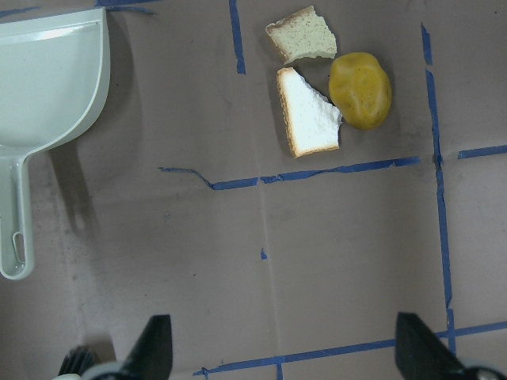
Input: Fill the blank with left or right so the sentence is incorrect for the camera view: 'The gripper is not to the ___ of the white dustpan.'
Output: right
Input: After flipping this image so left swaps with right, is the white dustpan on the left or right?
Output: right
